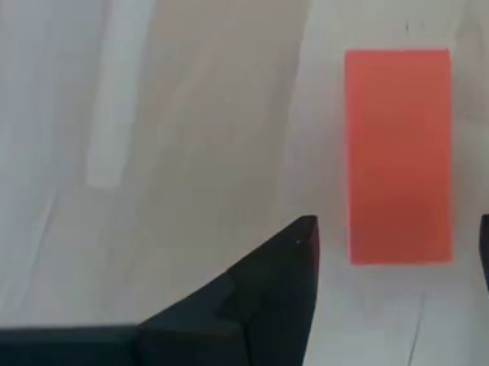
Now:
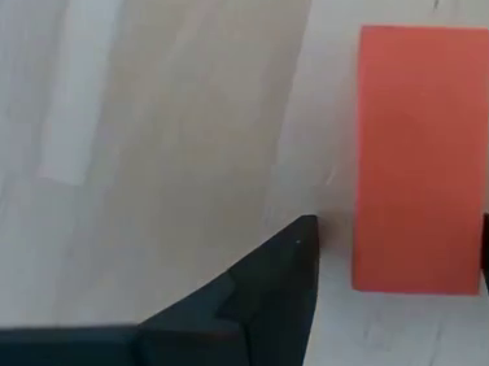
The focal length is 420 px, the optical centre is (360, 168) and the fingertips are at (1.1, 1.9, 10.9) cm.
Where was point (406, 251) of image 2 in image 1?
[390, 230]
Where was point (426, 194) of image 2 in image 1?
[403, 184]
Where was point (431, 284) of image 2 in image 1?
[413, 255]
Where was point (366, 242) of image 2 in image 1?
[357, 225]
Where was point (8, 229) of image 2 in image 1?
[59, 232]
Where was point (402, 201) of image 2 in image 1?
[385, 192]
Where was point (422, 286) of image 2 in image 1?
[405, 256]
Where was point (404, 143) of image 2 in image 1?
[384, 144]
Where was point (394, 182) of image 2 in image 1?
[378, 177]
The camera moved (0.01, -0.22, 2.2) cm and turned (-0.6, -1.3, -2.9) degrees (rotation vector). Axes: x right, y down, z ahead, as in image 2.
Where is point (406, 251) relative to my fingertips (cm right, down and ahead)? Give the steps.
Match in image 1: (390, 230)
Lens distortion: small
Without the rotation = (390, 230) rotated by (0.6, 1.3, 2.9) degrees = (396, 227)
Shift in y = 227 - 251 = -24 px
Pixels from centre = 227 - 168 = 59 px
Depth = (focal length * move down - pixels from centre * move ahead) / shift = (420 * (-0.22) - 59 * 2.2) / (-24) = (-92.4 - 129.8) / (-24) = -222.2 / (-24) = 9.3 cm
Right of the camera = (x - centre x) * depth / focal length = (406 - 360) * 9.3 / 420 = 1.0 cm
Down from the camera = (y - centre y) * depth / focal length = (251 - 168) * 9.3 / 420 = 1.8 cm
Offset = (right, down, depth) - fingertips = (1.0, 1.8, 9.3) - (1.1, 1.9, 10.9) = (-0.1, -0.1, -1.6) cm
Between the fingers? yes
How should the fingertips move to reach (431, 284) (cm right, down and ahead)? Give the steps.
Match in image 1: (413, 255)
Lens distortion: small
Without the rotation = (413, 255) rotated by (0.6, 1.3, 2.9) degrees = (418, 253)
Shift in y = 253 - 284 = -31 px
Pixels from centre = 253 - 168 = 85 px
Depth = (focal length * move down - pixels from centre * move ahead) / shift = (420 * (-0.22) - 85 * 2.2) / (-31) = (-92.4 - 187) / (-31) = -279.4 / (-31) = 9.0 cm
Right of the camera = (x - centre x) * depth / focal length = (431 - 360) * 9.0 / 420 = 1.5 cm
Down from the camera = (y - centre y) * depth / focal length = (284 - 168) * 9.0 / 420 = 2.5 cm
Offset = (right, down, depth) - fingertips = (1.5, 2.5, 9.0) - (1.1, 1.9, 10.9) = (0.4, 0.6, -1.9) cm
Between the fingers? yes
